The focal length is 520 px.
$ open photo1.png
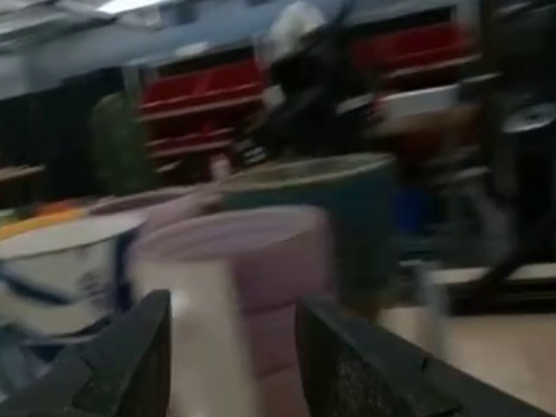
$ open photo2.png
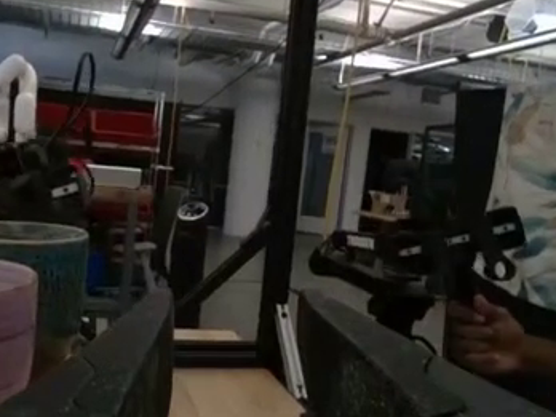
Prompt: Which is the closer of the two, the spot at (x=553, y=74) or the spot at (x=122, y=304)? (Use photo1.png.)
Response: the spot at (x=122, y=304)

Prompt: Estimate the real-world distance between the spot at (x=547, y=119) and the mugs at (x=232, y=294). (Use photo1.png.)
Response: 66.0 inches

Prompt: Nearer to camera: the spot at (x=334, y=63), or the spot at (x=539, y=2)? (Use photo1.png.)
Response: the spot at (x=334, y=63)

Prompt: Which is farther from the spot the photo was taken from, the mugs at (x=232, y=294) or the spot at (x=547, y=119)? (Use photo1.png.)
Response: the spot at (x=547, y=119)

